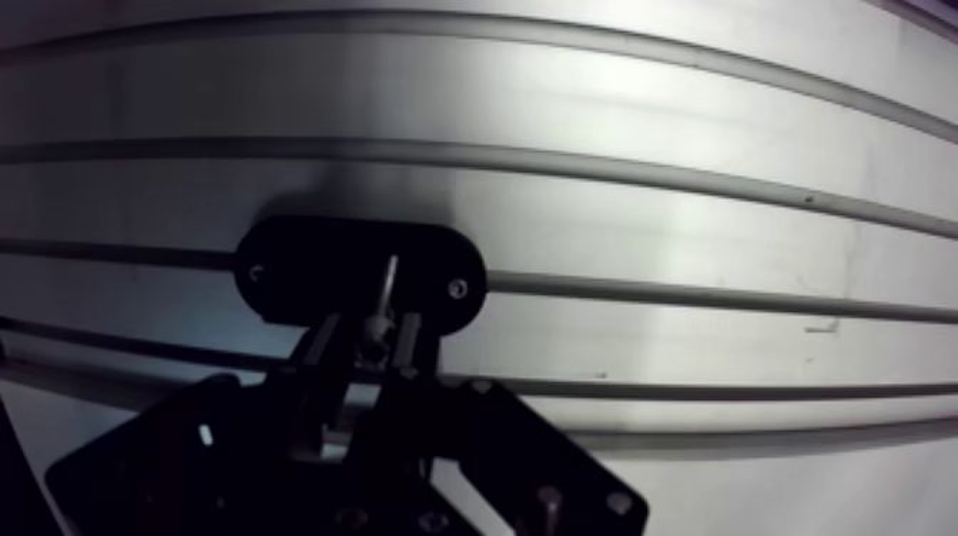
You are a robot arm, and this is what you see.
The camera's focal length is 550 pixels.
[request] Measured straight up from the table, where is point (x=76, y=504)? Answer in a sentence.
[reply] Its height is 147 mm.
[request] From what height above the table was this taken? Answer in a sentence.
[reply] It's 206 mm up.
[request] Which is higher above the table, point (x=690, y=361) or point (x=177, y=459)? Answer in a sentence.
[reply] It's point (x=177, y=459).
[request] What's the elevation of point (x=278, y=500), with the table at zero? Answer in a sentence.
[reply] Its height is 142 mm.
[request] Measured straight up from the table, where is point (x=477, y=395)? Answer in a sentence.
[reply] It's 98 mm up.
